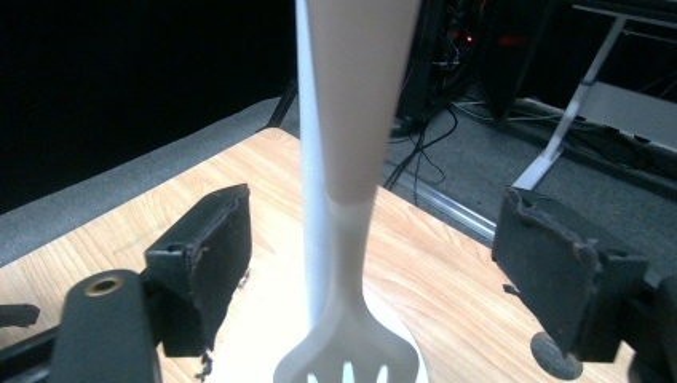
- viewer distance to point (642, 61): 1.3 m
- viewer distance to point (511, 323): 0.4 m
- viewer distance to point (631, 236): 1.2 m
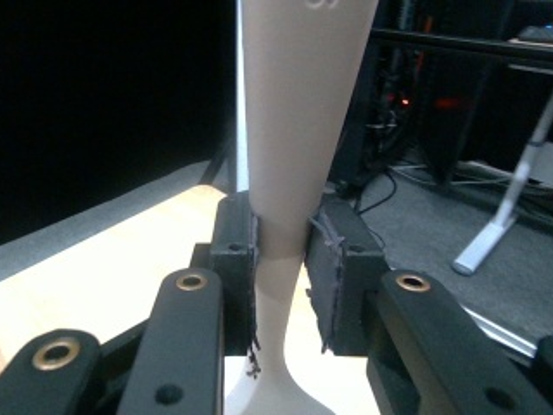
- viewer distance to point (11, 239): 1.3 m
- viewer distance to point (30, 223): 1.3 m
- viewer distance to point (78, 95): 1.2 m
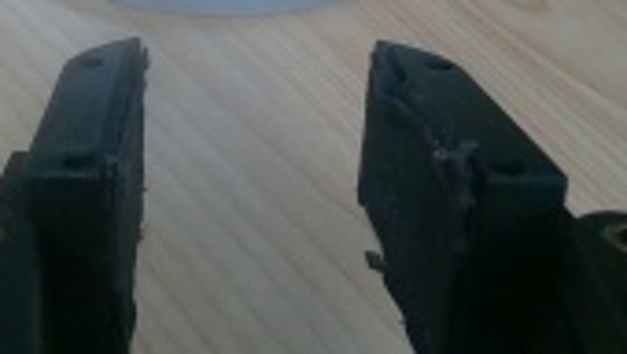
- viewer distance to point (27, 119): 0.2 m
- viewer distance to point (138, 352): 0.2 m
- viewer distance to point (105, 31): 0.2 m
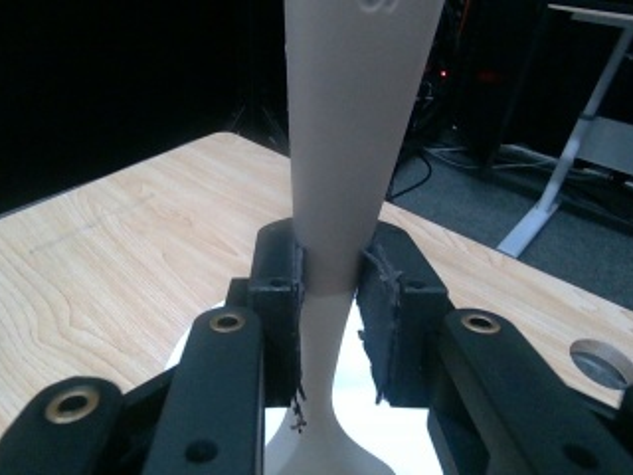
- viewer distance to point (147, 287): 0.4 m
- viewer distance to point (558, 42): 1.7 m
